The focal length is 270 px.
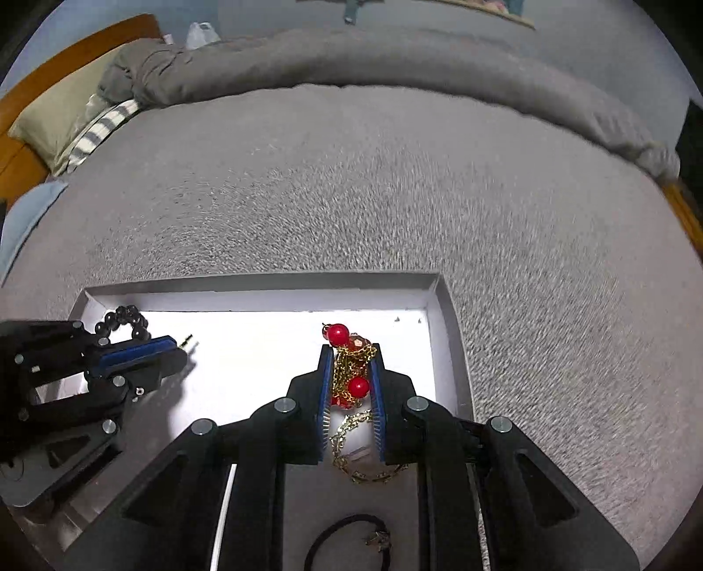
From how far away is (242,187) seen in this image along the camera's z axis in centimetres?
24.5

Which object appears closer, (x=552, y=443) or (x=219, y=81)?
(x=552, y=443)

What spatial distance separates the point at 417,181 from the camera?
22.9cm

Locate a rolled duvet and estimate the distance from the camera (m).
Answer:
(396, 62), 0.357 m

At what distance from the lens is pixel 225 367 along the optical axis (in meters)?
0.147

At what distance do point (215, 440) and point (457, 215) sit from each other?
0.707ft

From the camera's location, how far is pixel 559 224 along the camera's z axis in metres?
0.195

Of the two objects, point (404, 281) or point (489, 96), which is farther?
point (489, 96)

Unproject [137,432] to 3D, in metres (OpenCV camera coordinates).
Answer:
(-0.140, 0.096, 0.120)

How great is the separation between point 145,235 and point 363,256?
0.748 feet

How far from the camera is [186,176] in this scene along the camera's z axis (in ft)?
0.898

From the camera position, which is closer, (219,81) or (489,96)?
(489,96)

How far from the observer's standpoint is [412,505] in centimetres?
9.8

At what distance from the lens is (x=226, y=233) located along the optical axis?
20.7 centimetres

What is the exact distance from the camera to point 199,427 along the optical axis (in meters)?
0.063

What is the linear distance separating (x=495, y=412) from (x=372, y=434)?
0.069m

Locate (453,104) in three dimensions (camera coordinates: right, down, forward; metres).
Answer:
(0.172, -0.299, 0.341)

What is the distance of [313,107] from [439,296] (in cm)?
37.2
